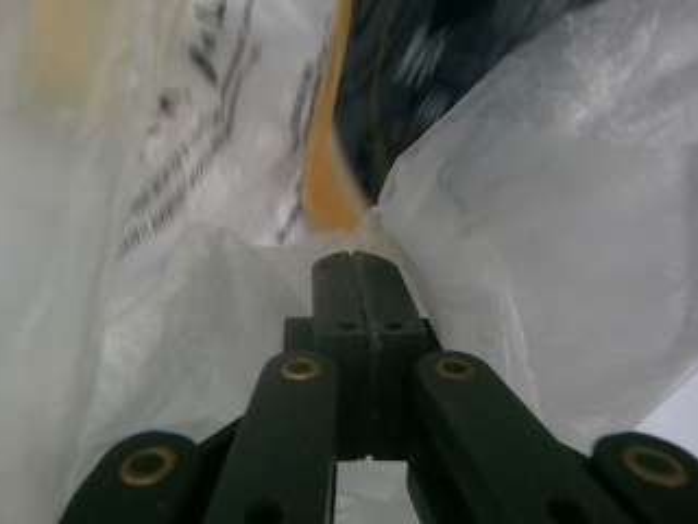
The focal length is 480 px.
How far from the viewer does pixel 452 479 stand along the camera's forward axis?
63 mm

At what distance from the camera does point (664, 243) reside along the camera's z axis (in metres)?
0.180

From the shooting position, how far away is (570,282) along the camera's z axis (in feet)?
0.576

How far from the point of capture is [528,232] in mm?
174

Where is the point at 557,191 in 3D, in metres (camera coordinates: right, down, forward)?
(0.074, -0.025, 0.176)

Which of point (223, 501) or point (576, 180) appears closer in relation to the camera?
point (223, 501)

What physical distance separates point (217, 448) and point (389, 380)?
1.17 inches

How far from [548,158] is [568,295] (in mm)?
49

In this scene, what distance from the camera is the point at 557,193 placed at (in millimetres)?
176

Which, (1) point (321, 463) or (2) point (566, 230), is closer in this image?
(1) point (321, 463)

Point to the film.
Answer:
[520,219]

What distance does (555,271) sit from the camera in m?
0.175

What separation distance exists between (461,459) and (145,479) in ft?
0.118

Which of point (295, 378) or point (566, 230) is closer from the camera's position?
point (295, 378)

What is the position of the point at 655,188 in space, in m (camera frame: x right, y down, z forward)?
(0.110, -0.026, 0.181)

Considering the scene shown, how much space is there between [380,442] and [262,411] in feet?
0.085

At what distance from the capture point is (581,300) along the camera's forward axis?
0.176 metres

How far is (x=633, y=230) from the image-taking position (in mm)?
179
